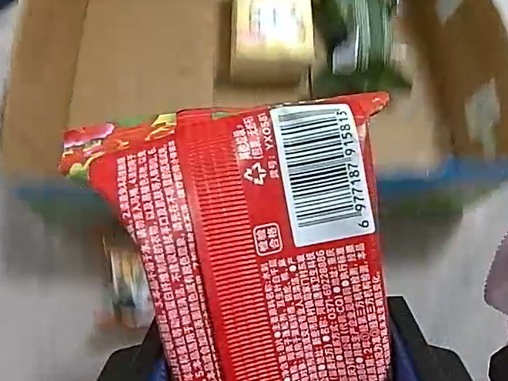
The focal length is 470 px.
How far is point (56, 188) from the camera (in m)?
0.26
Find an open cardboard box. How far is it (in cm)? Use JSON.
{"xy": [46, 43], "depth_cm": 31.5}
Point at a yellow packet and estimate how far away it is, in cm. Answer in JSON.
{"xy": [273, 20], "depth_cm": 36.0}
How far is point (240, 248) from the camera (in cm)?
9.2
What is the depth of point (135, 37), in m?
0.39
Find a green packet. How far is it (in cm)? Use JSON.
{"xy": [359, 28], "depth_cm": 36.1}
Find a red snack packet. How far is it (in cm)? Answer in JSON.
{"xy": [269, 289], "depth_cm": 9.2}
